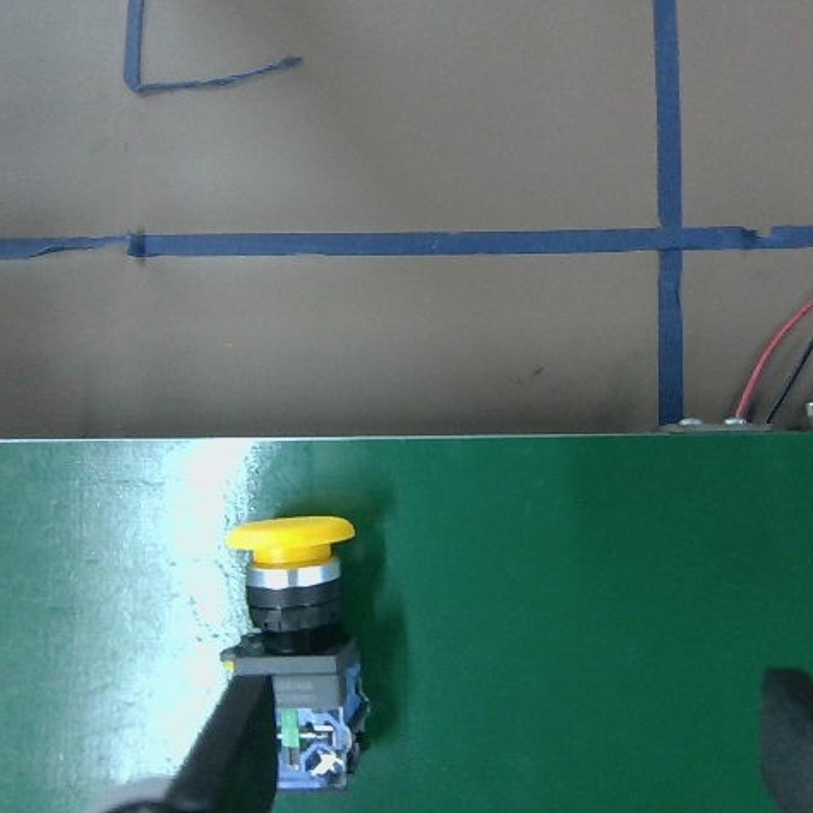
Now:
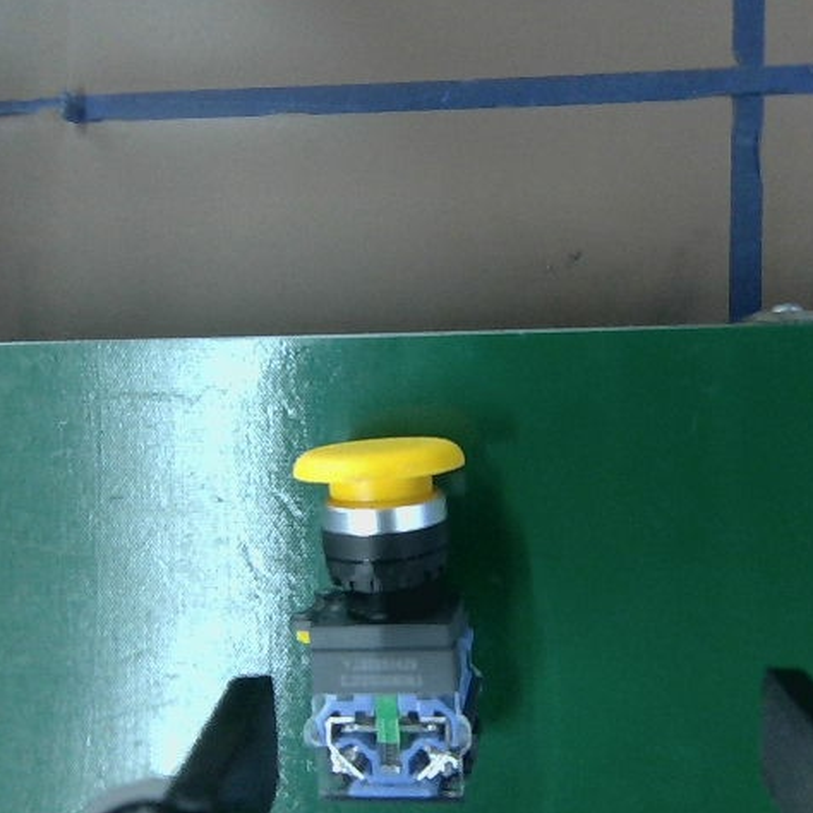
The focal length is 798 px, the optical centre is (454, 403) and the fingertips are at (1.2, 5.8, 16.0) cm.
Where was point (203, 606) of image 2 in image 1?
[157, 647]
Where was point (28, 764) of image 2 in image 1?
[12, 776]
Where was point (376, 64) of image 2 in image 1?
[382, 218]
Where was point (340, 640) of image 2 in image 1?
[256, 668]
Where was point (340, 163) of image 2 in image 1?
[348, 295]
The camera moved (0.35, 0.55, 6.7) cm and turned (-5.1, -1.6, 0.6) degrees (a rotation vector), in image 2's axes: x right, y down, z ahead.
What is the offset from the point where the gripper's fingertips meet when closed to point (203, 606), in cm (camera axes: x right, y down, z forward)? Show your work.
In image 1: (157, 647)
Lens distortion: small
Without the rotation = (157, 647) rotated by (5.1, 1.6, -0.6) degrees = (191, 572)
Shift in y = 572 - 606 = -34 px
Pixels from centre = 572 - 403 = 169 px
Depth = (focal length × move down - pixels from centre × move ahead) / shift = (798 × 0.55 - 169 × 6.7) / (-34) = (438.9 - 1132.3) / (-34) = -693.4 / (-34) = 20.4 cm
Right of the camera = (x - centre x) × depth / focal length = (203 - 454) × 20.4 / 798 = -6.4 cm
Down from the camera = (y - centre y) × depth / focal length = (606 - 403) × 20.4 / 798 = 5.2 cm
Offset = (right, down, depth) - fingertips = (-6.4, 5.2, 20.4) - (1.2, 5.8, 16.0) = (-7.6, -0.6, 4.4) cm
Between the fingers? no
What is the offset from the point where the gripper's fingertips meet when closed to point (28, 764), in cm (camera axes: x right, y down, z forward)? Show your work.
In image 1: (12, 776)
Lens distortion: small
Without the rotation = (12, 776) rotated by (5.1, 1.6, -0.6) degrees = (59, 692)
Shift in y = 692 - 764 = -72 px
Pixels from centre = 692 - 403 = 289 px
Depth = (focal length × move down - pixels from centre × move ahead) / shift = (798 × 0.55 - 289 × 6.7) / (-72) = (438.9 - 1936.3) / (-72) = -1497.4 / (-72) = 20.8 cm
Right of the camera = (x - centre x) × depth / focal length = (28 - 454) × 20.8 / 798 = -11.1 cm
Down from the camera = (y - centre y) × depth / focal length = (764 - 403) × 20.8 / 798 = 9.4 cm
Offset = (right, down, depth) - fingertips = (-11.1, 9.4, 20.8) - (1.2, 5.8, 16.0) = (-12.3, 3.6, 4.8) cm
Between the fingers? no
